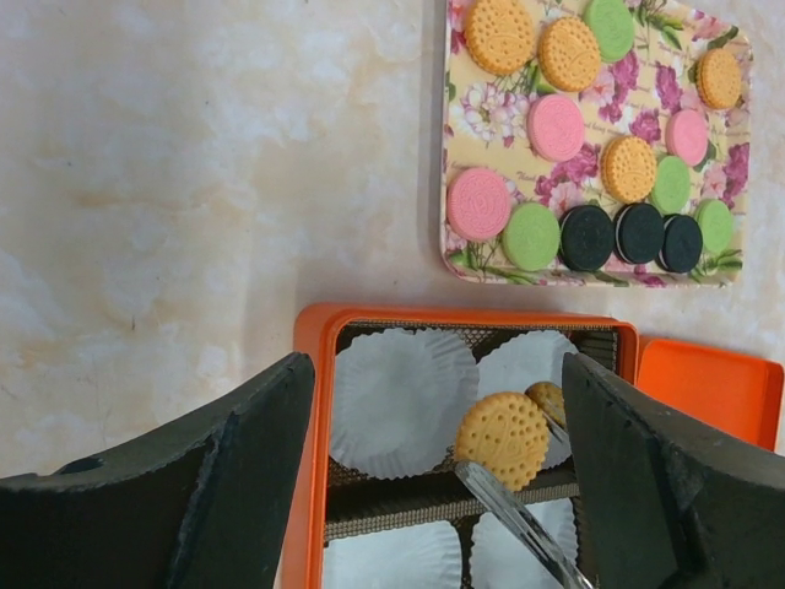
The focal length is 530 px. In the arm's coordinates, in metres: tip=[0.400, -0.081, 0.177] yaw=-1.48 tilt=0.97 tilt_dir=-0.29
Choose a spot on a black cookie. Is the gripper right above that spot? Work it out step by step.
Black cookie: pixel (588, 227)
Spot straight below the gripper: (321, 336)
Gap right in the picture ~ 0.195 m
Gap up in the picture ~ 0.066 m
Picture right, in the arm's axes = (cos(yaw), sin(yaw)) = (cos(-1.48), sin(-1.48)) = (0.091, -0.996)
Picture up, in the arm's axes = (-sin(yaw), cos(yaw)) = (0.996, 0.091)
Move = gap right * picture right + gap up * picture up = 0.195 * (0.091, -0.996) + 0.066 * (0.996, 0.091) = (0.083, -0.188) m
Target = tip + move = (0.400, -0.081) + (0.083, -0.188) = (0.483, -0.269) m
Distance to move = sqrt(0.083**2 + (-0.188)**2) = 0.206 m
Lined up (within 0.02 m)? 0.206 >= 0.02, so no
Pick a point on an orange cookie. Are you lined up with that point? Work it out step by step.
Orange cookie: pixel (569, 49)
Spot straight below the gripper: (321, 336)
Gap right in the picture ~ 0.173 m
Gap up in the picture ~ 0.181 m
Picture right, in the arm's axes = (cos(yaw), sin(yaw)) = (cos(-1.48), sin(-1.48)) = (0.091, -0.996)
Picture up, in the arm's axes = (-sin(yaw), cos(yaw)) = (0.996, 0.091)
Move = gap right * picture right + gap up * picture up = 0.173 * (0.091, -0.996) + 0.181 * (0.996, 0.091) = (0.196, -0.156) m
Target = tip + move = (0.400, -0.081) + (0.196, -0.156) = (0.596, -0.237) m
Distance to move = sqrt(0.196**2 + (-0.156)**2) = 0.251 m
Lined up (within 0.02 m)? 0.251 >= 0.02, so no
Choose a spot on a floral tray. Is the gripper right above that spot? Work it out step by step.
Floral tray: pixel (645, 88)
Spot straight below the gripper: (321, 336)
Gap right in the picture ~ 0.259 m
Gap up in the picture ~ 0.176 m
Picture right, in the arm's axes = (cos(yaw), sin(yaw)) = (cos(-1.48), sin(-1.48)) = (0.091, -0.996)
Picture up, in the arm's axes = (-sin(yaw), cos(yaw)) = (0.996, 0.091)
Move = gap right * picture right + gap up * picture up = 0.259 * (0.091, -0.996) + 0.176 * (0.996, 0.091) = (0.199, -0.242) m
Target = tip + move = (0.400, -0.081) + (0.199, -0.242) = (0.599, -0.323) m
Distance to move = sqrt(0.199**2 + (-0.242)**2) = 0.313 m
Lined up (within 0.02 m)? 0.313 >= 0.02, so no
